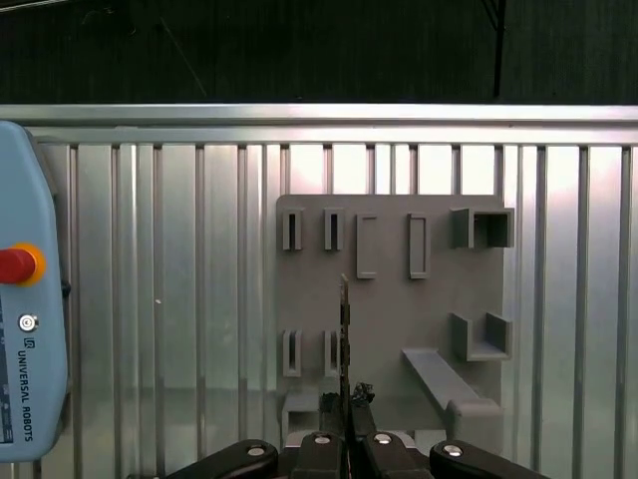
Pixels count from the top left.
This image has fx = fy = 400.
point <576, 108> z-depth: 361mm
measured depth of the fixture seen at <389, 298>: 360mm
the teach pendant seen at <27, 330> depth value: 333mm
